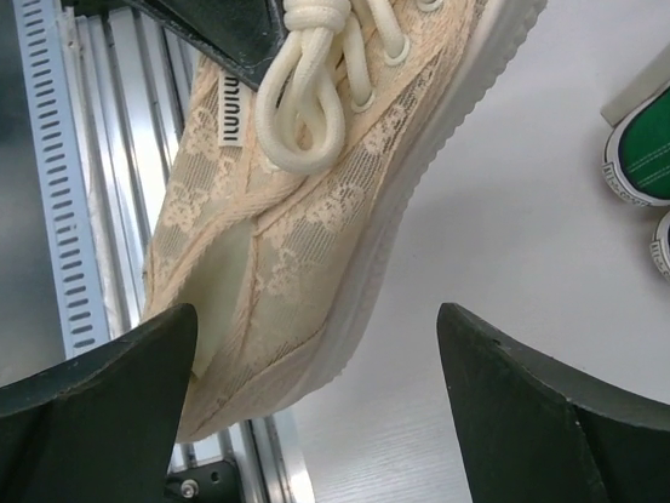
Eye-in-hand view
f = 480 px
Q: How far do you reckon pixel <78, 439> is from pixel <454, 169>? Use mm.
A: That's roughly 351 mm.
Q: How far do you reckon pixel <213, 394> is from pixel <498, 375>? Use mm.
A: That's roughly 91 mm.
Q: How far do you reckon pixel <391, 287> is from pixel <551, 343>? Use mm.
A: That's roughly 125 mm.
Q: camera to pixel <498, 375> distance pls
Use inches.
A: It's 3.9 in away.
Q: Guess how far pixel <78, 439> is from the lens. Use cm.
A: Looks like 7.5 cm.
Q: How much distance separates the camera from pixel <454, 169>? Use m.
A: Its depth is about 0.383 m.
